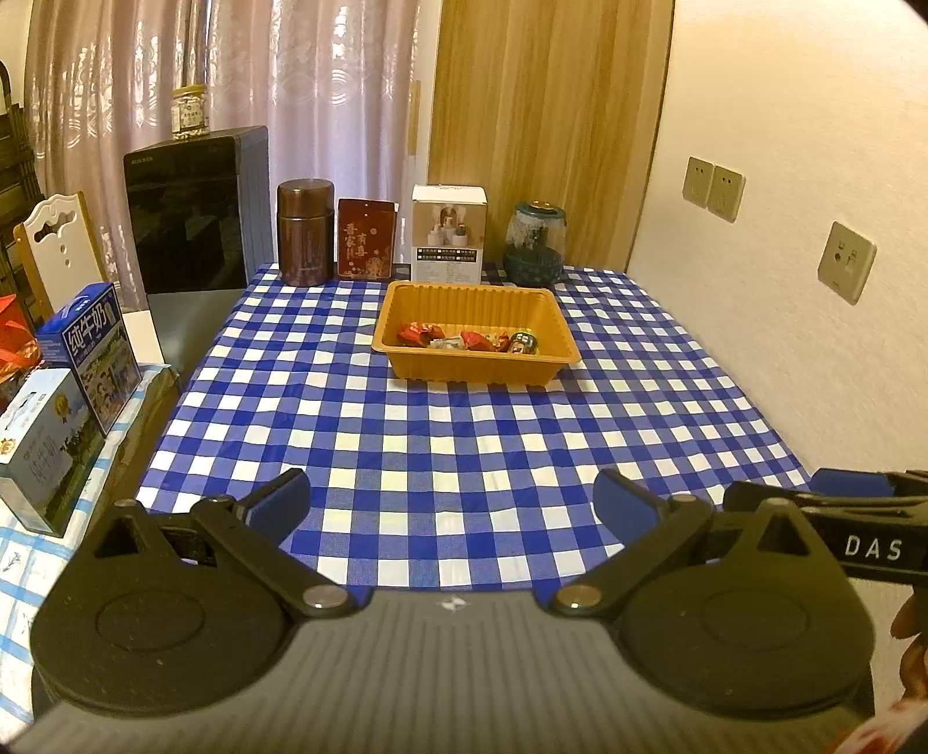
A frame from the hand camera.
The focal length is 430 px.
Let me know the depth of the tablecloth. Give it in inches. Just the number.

20.1

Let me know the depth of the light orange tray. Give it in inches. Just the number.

22.8

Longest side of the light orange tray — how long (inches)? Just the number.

11.0

